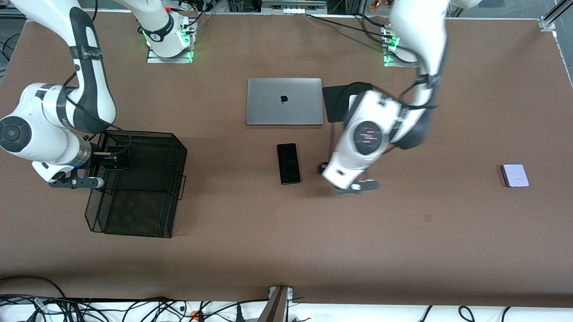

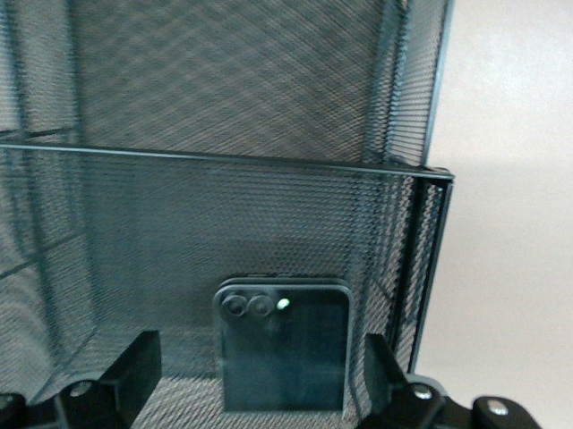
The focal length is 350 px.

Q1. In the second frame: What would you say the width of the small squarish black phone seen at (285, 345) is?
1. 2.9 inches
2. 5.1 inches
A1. 1.

